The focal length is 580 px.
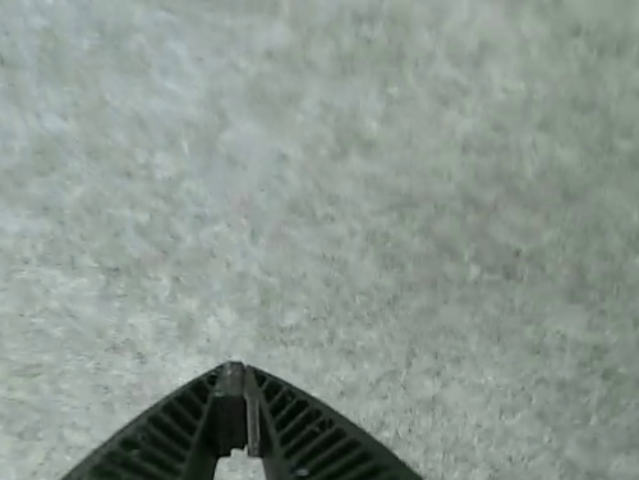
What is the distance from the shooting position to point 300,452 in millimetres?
91

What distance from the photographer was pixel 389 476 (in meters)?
0.09

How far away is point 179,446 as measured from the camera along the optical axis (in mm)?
93

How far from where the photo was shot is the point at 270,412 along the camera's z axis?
103mm

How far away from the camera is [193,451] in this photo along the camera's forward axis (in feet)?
0.30

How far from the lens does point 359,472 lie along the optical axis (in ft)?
0.28

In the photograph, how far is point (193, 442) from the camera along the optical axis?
93 millimetres

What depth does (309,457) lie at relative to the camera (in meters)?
0.09
